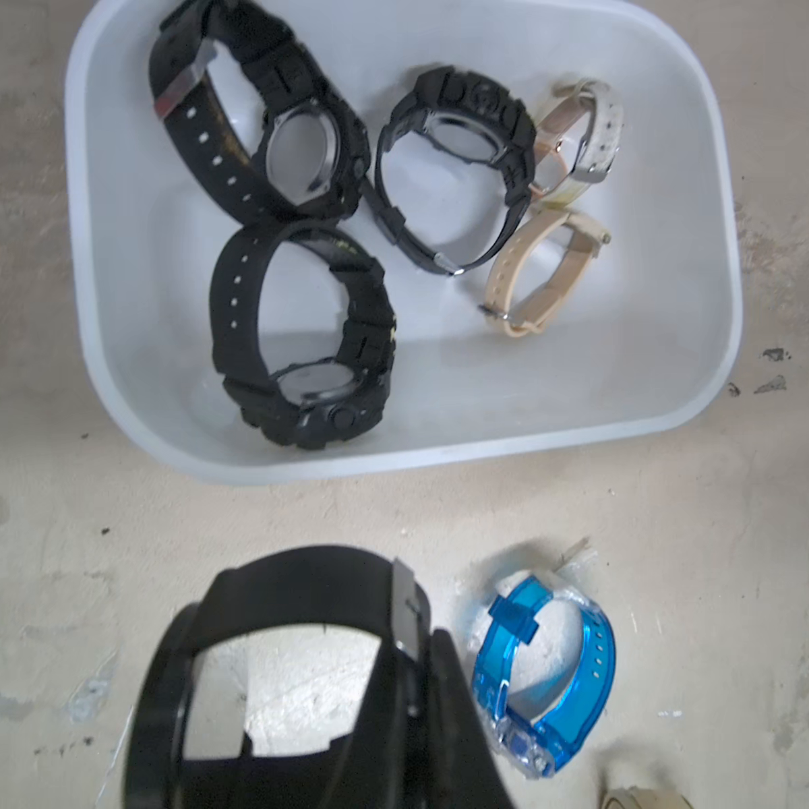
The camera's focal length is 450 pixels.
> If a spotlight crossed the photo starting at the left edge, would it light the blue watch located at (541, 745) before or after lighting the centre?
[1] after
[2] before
1
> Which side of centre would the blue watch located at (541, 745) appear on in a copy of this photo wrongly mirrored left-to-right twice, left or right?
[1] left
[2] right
2
